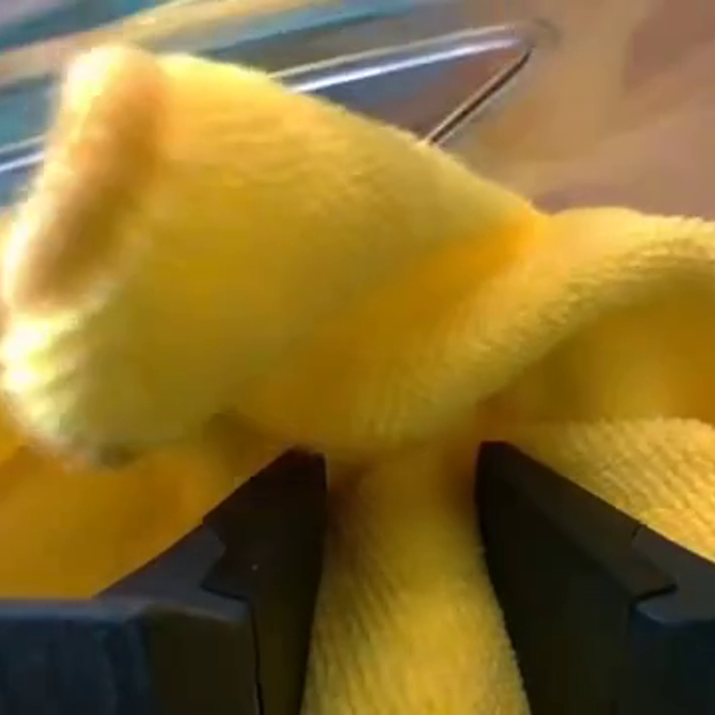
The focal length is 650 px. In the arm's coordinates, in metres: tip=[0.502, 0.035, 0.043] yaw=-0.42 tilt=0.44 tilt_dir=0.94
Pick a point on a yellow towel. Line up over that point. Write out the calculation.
Yellow towel: pixel (269, 286)
Going straight down, the gripper lands at: (410, 476)
Gap right in the picture ≈ -0.023 m
Gap up in the picture ≈ 0.027 m
Picture right, in the arm's axes = (cos(yaw), sin(yaw)) = (cos(-0.42), sin(-0.42)) = (0.913, -0.408)
Picture up, in the arm's axes = (-sin(yaw), cos(yaw)) = (0.408, 0.913)
Move = gap right × picture right + gap up × picture up = -0.023 × (0.913, -0.408) + 0.027 × (0.408, 0.913) = (-0.010, 0.034) m
New position = tip + move = (0.502, 0.035) + (-0.010, 0.034) = (0.492, 0.069) m
Length of the move = √((-0.010)² + 0.034²) = 0.035 m
Lined up before the move (within 0.02 m)? 0.035 ≥ 0.02, so no
